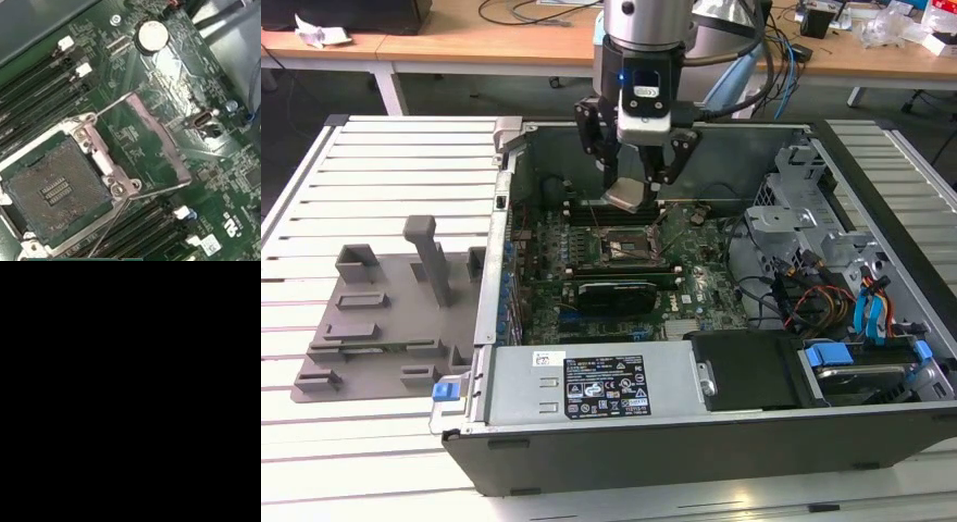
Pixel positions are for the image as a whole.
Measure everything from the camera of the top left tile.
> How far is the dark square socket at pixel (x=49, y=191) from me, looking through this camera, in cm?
About 27.2 cm
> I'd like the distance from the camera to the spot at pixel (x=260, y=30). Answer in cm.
About 32.2 cm
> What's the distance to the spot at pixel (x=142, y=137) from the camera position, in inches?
About 11.4 in
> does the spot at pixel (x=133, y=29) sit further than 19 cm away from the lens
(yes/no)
Yes
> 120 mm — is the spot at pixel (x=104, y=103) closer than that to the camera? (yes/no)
No
